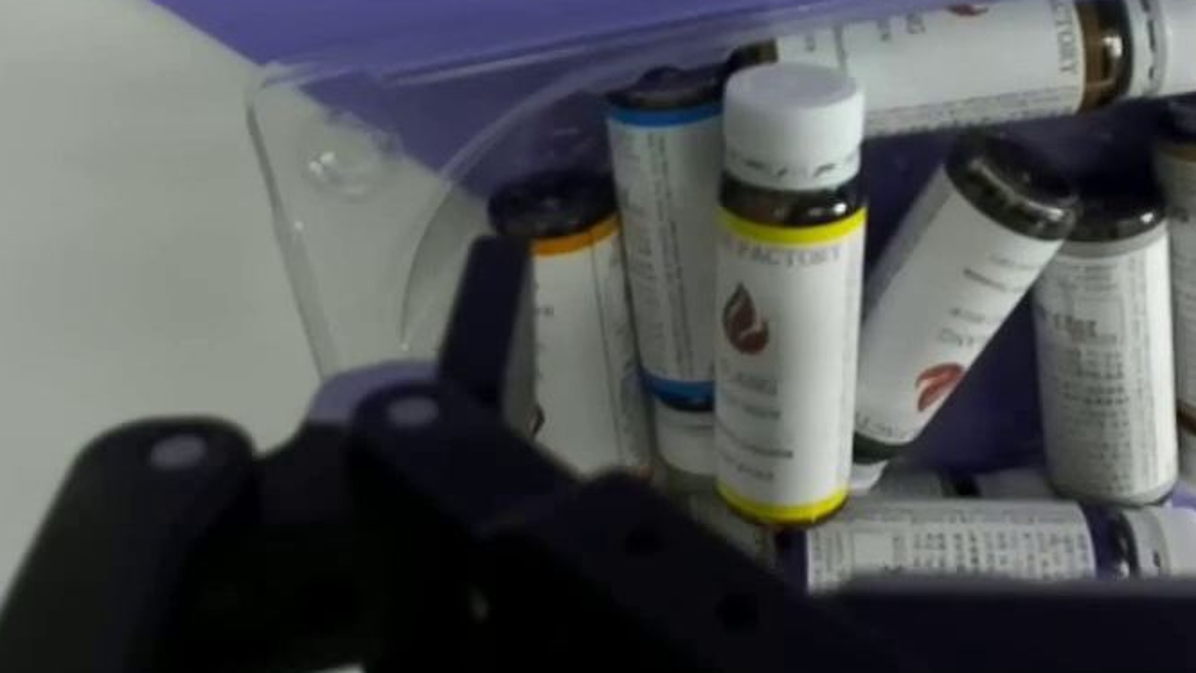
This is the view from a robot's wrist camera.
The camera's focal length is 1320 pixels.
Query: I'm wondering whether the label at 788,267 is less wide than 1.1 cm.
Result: No.
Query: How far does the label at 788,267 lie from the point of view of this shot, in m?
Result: About 0.204 m.
